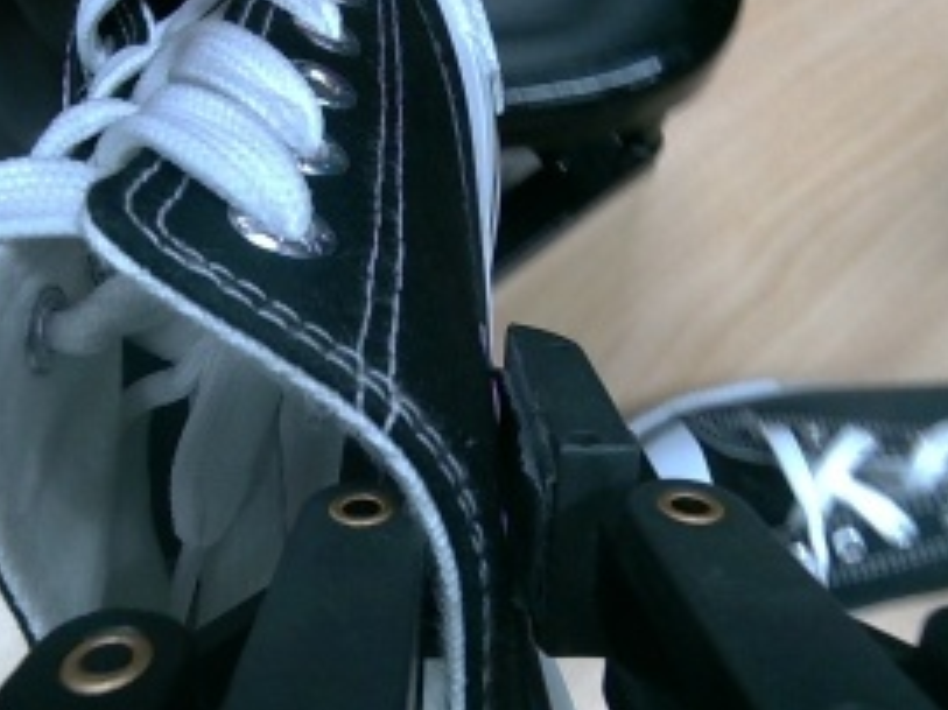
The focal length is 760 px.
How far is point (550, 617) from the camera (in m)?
0.085
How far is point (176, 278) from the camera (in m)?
0.078
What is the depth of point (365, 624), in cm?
6.3
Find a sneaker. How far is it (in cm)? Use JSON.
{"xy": [925, 487], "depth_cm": 23.3}
